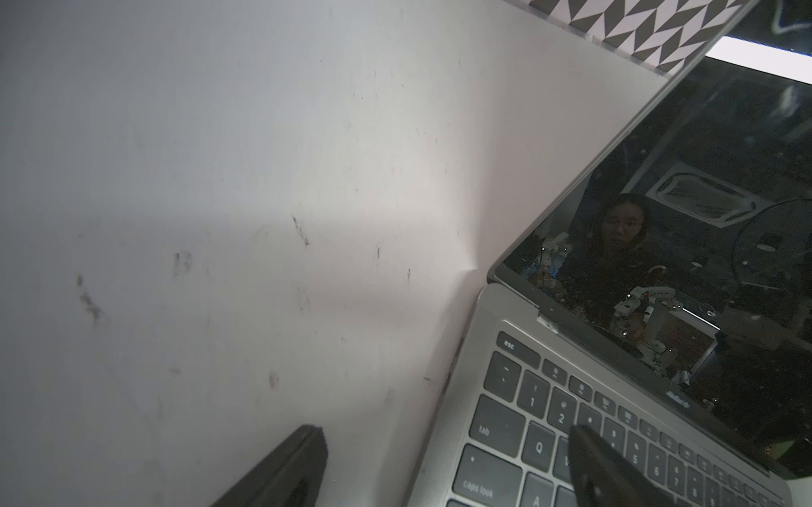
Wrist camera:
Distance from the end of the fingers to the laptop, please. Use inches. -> approx. 4.0 in
